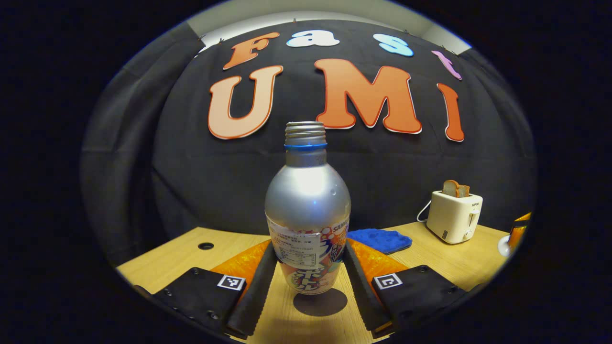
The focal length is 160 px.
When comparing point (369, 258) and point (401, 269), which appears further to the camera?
point (369, 258)

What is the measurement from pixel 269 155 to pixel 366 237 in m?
0.392

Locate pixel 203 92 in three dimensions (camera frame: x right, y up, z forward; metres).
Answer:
(-0.411, 0.376, 0.426)

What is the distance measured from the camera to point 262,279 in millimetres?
79

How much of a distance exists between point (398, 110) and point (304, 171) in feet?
1.613

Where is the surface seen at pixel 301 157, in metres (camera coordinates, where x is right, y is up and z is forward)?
(-0.002, 0.012, 0.091)

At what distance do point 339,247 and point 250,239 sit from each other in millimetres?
428

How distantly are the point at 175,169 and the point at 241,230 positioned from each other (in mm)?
370

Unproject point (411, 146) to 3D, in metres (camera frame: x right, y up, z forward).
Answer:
(0.358, 0.111, 0.422)

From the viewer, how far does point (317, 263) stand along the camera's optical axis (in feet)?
0.318

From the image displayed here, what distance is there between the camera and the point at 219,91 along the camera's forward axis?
0.422 metres

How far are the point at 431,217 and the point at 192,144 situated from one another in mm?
911

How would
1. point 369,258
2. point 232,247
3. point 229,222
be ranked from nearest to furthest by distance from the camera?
point 369,258 → point 232,247 → point 229,222

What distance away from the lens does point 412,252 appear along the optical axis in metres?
0.286

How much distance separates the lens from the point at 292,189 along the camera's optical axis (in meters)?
0.089

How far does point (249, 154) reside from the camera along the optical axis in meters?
0.426

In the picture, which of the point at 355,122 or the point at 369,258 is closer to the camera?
the point at 369,258

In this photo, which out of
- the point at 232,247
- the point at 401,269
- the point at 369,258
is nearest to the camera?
the point at 401,269

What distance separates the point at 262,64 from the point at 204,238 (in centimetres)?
73.6

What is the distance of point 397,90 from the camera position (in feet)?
1.265

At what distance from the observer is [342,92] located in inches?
15.33

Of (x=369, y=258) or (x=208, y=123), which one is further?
(x=208, y=123)

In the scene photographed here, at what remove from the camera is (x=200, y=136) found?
1.393 ft
